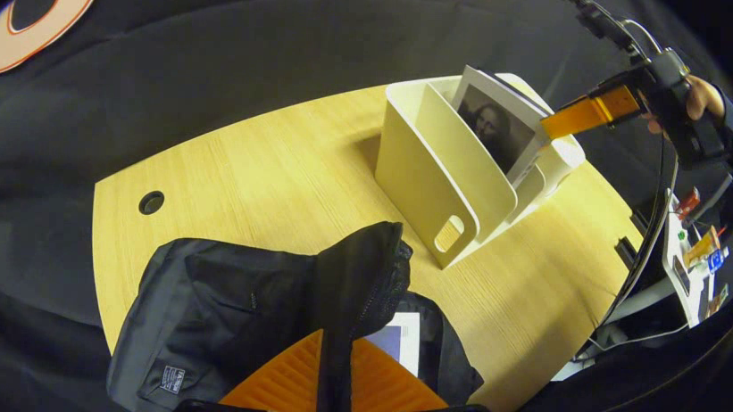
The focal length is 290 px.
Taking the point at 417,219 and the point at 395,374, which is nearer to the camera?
the point at 395,374

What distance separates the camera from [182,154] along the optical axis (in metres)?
0.506

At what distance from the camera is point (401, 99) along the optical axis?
398mm

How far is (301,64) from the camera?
1.602ft

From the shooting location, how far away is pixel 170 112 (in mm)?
418

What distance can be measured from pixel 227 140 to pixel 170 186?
0.536ft

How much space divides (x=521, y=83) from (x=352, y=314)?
0.593 metres

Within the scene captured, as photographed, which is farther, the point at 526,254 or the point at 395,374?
the point at 526,254

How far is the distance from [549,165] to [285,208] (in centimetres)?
47.1

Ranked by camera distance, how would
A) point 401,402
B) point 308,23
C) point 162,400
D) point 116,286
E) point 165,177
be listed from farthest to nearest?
point 165,177
point 308,23
point 116,286
point 162,400
point 401,402

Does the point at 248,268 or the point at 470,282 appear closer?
the point at 248,268

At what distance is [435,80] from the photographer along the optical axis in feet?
1.322

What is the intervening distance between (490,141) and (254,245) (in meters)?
0.397

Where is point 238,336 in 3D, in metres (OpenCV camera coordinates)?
(-0.138, 0.164, 0.261)

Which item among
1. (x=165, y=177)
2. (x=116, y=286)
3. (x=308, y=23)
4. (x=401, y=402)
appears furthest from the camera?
(x=165, y=177)

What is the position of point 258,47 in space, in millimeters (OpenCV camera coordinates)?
(-175, -318, 400)

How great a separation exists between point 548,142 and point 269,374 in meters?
0.390

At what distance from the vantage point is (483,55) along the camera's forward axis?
27.63 inches

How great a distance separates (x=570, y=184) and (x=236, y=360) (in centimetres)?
78.0

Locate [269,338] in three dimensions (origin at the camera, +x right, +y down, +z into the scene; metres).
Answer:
(-0.104, 0.166, 0.269)

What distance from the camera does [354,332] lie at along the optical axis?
0.408ft

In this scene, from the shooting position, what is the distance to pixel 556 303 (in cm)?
39.7

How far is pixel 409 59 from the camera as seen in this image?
60.9 centimetres
